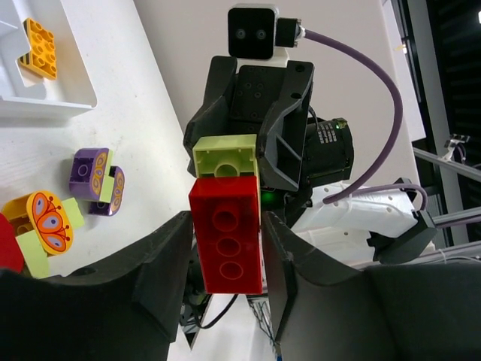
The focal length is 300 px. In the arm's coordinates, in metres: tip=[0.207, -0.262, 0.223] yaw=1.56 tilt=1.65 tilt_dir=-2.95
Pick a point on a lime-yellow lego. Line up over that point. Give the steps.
Lime-yellow lego: pixel (224, 156)
Spot straight below the gripper: left of the image
Offset right in the image ≈ -0.024 m, ignoring height (the point only appears right of the landing spot because of the viewpoint)
Offset up in the image ≈ 0.018 m
Image right, in the arm's axes = (cos(yaw), sin(yaw)) = (cos(1.56), sin(1.56)) = (0.011, 1.000)
Image up, in the arm's axes = (-sin(yaw), cos(yaw)) = (-1.000, 0.011)
Move = offset right × image right + offset up × image up = -0.024 × (0.011, 1.000) + 0.018 × (-1.000, 0.011) = (-0.018, -0.024) m
New position = tip + move = (0.207, -0.262) + (-0.018, -0.024) = (0.189, -0.286) m
Distance to move = √((-0.018)² + (-0.024)²) = 0.030 m
Lined up to begin with (within 0.02 m)? 0.030 ≥ 0.02, so no
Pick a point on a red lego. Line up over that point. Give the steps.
Red lego: pixel (225, 244)
Spot straight below the gripper: left of the image
Offset right in the image ≈ 0.006 m
Offset up in the image ≈ -0.012 m
Image right, in the arm's axes = (cos(yaw), sin(yaw)) = (cos(1.56), sin(1.56)) = (0.011, 1.000)
Image up, in the arm's axes = (-sin(yaw), cos(yaw)) = (-1.000, 0.011)
Move = offset right × image right + offset up × image up = 0.006 × (0.011, 1.000) + (-0.012) × (-1.000, 0.011) = (0.012, 0.006) m
New position = tip + move = (0.207, -0.262) + (0.012, 0.006) = (0.219, -0.256) m
Distance to move = √(0.012² + 0.006²) = 0.013 m
Lined up to begin with (within 0.02 m)? 0.013 < 0.02, so yes
